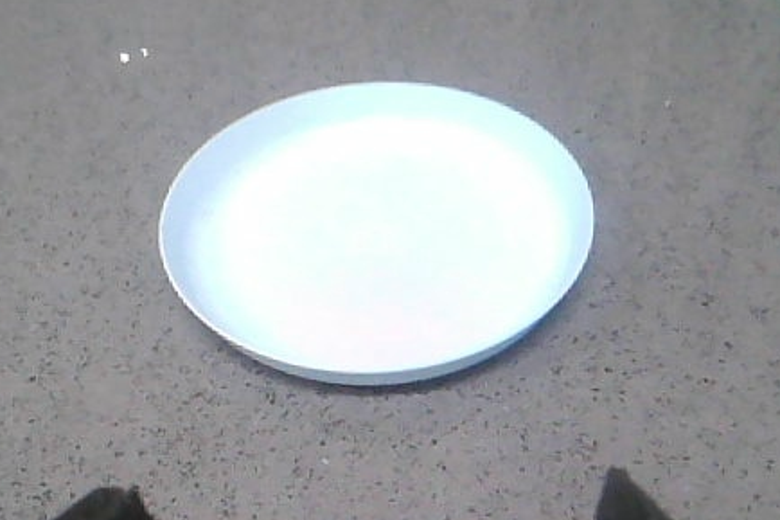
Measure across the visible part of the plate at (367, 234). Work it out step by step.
True size ≈ 18.2 cm
Opposite edges: (160, 233), (592, 233)
Apparent size = 592 − 160 = 432 px
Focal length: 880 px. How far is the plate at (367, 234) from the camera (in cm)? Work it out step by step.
Depth = focal length × true size ÷ apparent size = 880 × 18.2 ÷ 432 = 37.1 cm
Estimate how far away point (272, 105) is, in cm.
43.0
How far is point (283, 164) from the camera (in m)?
0.428
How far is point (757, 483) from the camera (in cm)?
30.6
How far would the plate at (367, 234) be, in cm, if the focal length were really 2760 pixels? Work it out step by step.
Depth = focal length × true size ÷ apparent size = 2760 × 18.2 ÷ 432 = 116.3 cm
